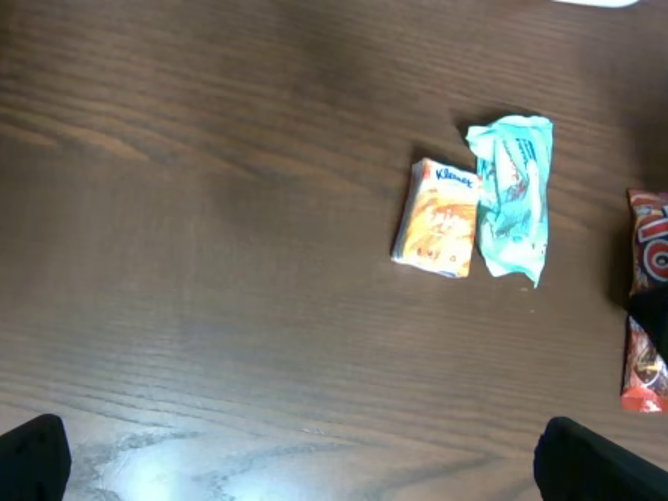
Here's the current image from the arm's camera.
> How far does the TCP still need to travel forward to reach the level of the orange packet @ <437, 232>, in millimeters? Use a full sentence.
To be level with the orange packet @ <437, 232>, the gripper must still advance 241 millimeters.
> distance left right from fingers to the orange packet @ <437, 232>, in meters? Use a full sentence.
The lateral move that lines the hand up with the orange packet @ <437, 232> is 0.092 meters to the right.
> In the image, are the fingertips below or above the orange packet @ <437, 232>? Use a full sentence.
In the image, the fingertips are below the orange packet @ <437, 232>.
